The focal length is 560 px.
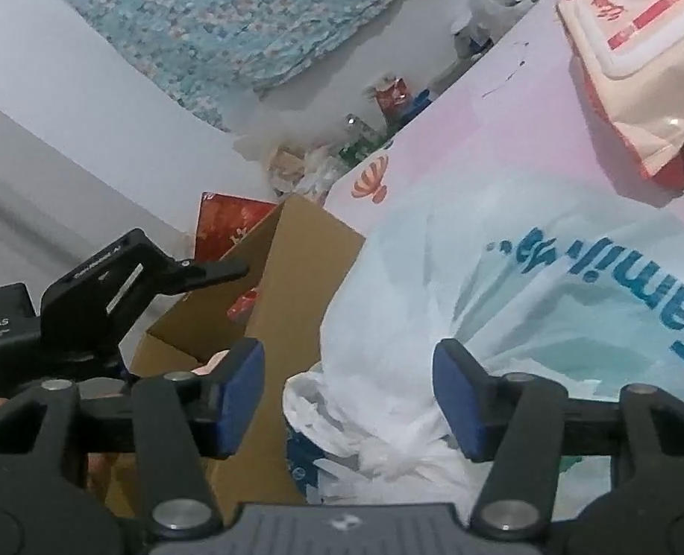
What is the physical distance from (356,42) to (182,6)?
1.935 feet

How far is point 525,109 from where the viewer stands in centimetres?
41.5

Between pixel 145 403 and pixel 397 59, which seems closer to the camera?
pixel 145 403

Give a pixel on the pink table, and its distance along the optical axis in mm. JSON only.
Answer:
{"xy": [495, 117], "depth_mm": 448}

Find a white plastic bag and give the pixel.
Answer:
(525, 288)

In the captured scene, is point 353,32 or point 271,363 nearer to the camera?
point 271,363

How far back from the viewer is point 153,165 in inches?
74.64

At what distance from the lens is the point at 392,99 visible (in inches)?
71.69

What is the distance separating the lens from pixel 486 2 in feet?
4.93

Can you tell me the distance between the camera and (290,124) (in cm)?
190.8

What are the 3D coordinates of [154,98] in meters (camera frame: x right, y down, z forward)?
(-0.689, -0.646, 1.877)

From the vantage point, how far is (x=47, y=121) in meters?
1.73

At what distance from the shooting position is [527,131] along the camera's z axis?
0.40m

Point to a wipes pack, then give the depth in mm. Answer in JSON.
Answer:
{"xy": [637, 57], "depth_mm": 257}

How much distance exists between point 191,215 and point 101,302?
1.67m

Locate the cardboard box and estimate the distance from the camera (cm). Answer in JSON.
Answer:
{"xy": [294, 243], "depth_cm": 40.3}

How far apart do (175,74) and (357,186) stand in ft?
4.61

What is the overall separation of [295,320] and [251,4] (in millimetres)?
1556

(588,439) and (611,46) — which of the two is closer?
(588,439)

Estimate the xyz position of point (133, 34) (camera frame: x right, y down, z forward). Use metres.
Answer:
(-0.709, -0.808, 1.652)

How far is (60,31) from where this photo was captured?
5.522 ft
